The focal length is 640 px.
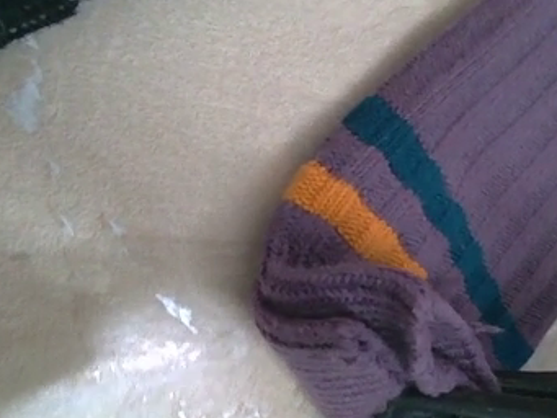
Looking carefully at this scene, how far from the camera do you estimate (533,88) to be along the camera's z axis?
156mm

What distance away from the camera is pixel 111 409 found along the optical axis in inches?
4.60

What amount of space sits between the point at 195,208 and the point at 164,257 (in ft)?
0.04

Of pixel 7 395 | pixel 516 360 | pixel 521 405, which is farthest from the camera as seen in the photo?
pixel 516 360

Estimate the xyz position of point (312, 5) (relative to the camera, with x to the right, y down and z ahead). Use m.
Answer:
(0.007, -0.039, 0.125)

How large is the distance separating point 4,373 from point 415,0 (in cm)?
10.8

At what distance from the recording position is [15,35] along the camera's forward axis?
90mm

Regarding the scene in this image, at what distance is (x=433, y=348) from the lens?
0.12 m

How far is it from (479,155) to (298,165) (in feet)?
0.15

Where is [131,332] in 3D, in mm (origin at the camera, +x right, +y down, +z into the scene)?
(-26, 22, 116)

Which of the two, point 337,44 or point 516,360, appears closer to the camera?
point 337,44

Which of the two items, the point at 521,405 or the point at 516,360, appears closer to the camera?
the point at 521,405

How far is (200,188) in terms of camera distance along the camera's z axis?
0.12 metres

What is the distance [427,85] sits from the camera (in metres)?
0.14

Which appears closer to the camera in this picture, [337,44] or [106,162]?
[106,162]

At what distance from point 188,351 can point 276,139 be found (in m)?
0.04

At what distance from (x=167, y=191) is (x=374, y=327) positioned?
4.6 cm

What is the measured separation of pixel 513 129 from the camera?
15.4 cm

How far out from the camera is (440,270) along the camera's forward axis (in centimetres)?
14.5

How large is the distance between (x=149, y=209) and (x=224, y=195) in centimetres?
1.5

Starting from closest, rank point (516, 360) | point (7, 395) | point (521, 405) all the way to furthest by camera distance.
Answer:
point (7, 395), point (521, 405), point (516, 360)

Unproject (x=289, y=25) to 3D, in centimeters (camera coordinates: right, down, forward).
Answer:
(0.2, -3.4, 12.3)

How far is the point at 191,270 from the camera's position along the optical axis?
121mm
